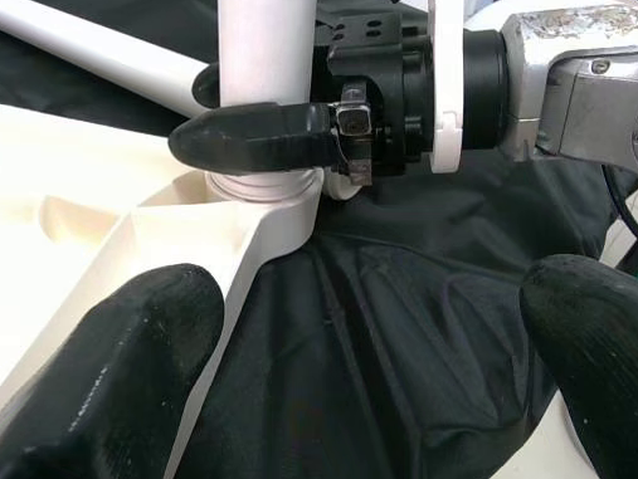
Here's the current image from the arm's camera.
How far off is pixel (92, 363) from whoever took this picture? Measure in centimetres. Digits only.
6.2
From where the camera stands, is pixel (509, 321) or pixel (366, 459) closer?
pixel (366, 459)
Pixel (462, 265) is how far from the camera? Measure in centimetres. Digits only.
21.6
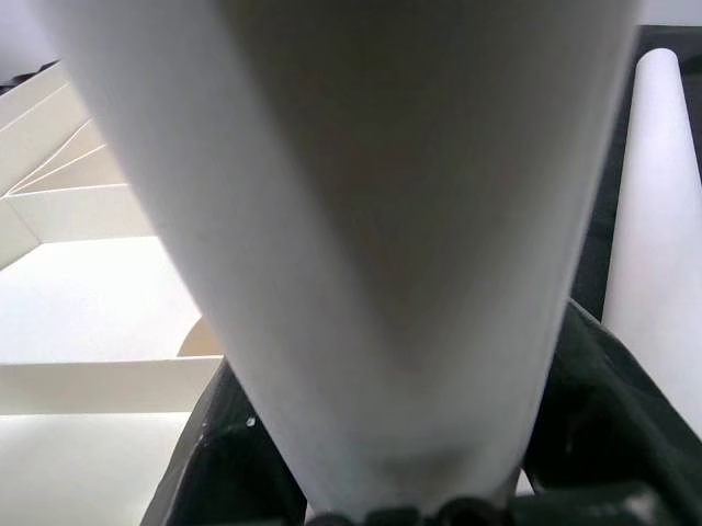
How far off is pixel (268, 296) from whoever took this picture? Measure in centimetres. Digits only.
5.0
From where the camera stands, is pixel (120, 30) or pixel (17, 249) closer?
pixel (120, 30)
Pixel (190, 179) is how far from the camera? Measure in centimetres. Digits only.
4.5
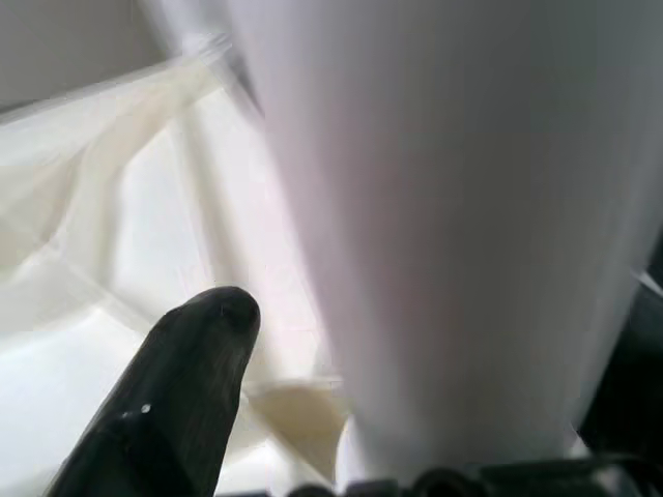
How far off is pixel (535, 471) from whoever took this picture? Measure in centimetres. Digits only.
5.7
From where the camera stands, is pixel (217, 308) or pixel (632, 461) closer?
pixel (632, 461)
